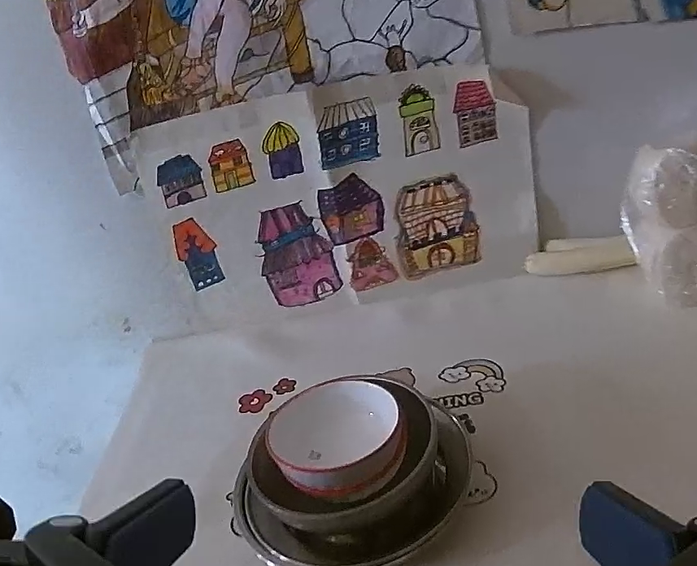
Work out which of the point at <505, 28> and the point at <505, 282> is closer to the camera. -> Should be the point at <505, 28>.
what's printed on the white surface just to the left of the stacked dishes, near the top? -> red flowers
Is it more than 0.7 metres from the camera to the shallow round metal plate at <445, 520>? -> nope
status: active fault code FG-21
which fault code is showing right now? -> it's FG-21
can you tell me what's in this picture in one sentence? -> some nested dishes sit on a white surface between two dark gripper fingers, with colourful drawings on paper behind them and a clear plastic-wrapped item off to the right.
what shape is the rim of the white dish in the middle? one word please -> round
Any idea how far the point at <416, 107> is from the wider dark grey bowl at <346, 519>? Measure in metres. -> About 0.370 metres.
